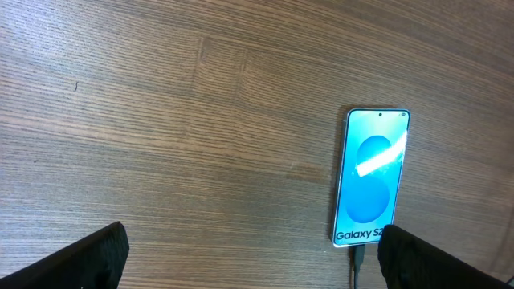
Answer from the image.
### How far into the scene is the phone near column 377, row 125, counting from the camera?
25.1 centimeters

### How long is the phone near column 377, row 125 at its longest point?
14.4 centimeters

